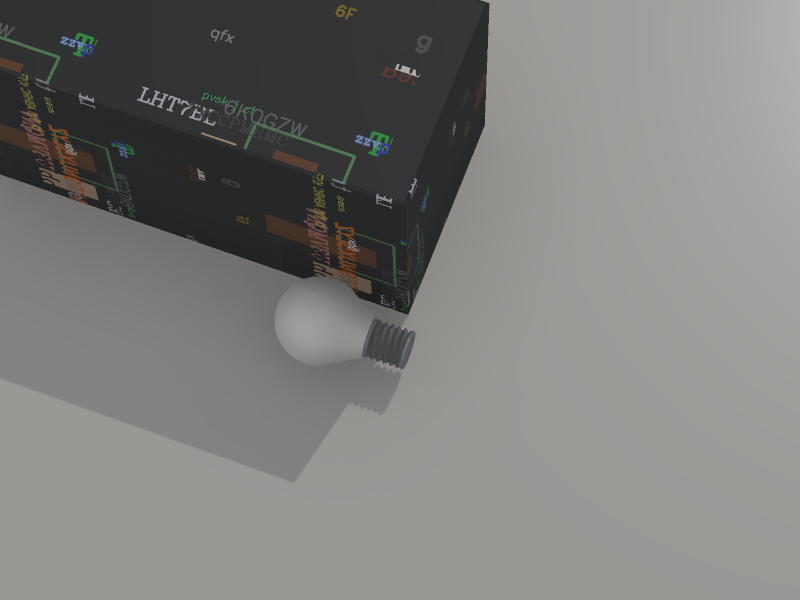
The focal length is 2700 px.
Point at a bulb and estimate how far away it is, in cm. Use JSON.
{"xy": [336, 326], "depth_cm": 76.0}
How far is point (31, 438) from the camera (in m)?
0.773
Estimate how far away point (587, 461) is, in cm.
76.8
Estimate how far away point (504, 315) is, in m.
0.786
